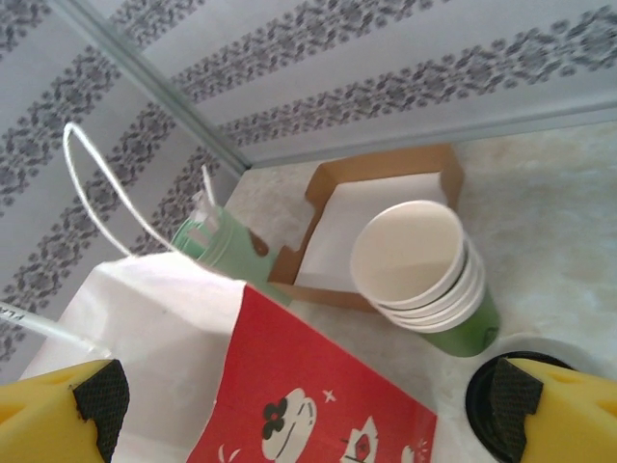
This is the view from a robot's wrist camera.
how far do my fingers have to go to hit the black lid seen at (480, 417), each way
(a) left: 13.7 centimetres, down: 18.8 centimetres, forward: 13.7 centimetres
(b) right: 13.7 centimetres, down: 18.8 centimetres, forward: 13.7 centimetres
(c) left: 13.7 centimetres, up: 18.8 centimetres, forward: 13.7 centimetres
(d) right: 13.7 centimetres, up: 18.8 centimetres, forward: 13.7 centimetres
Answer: (b)
